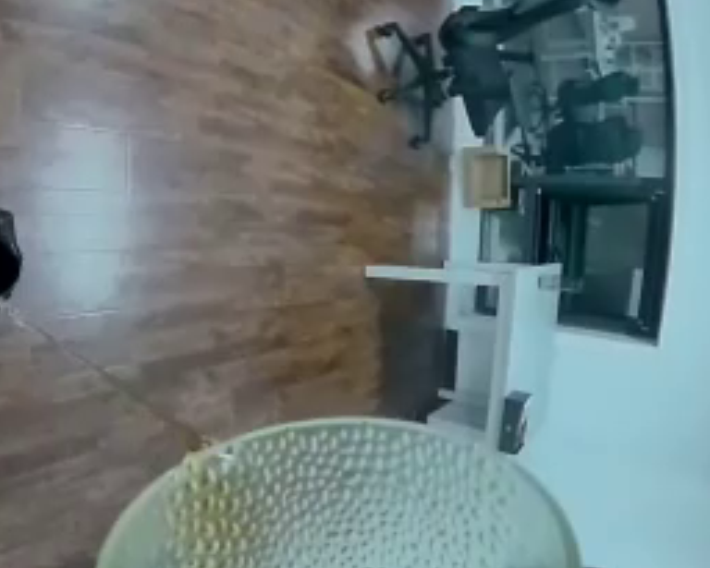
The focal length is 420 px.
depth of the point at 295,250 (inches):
59.1
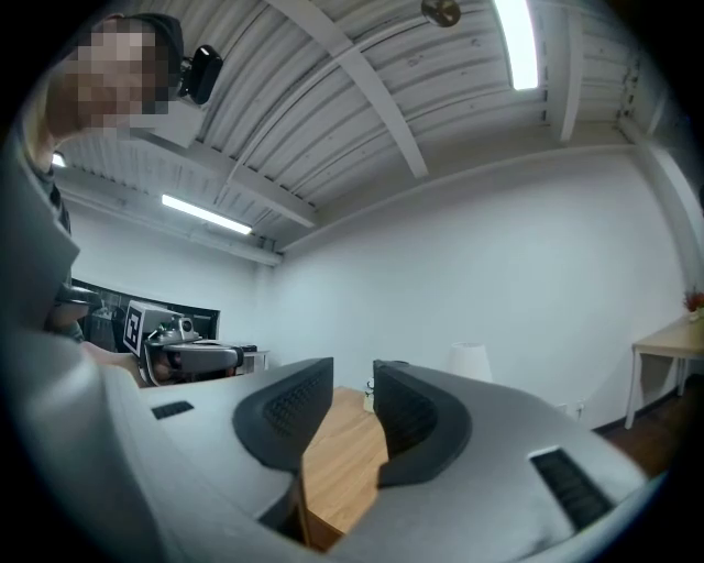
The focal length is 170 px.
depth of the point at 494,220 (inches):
37.3
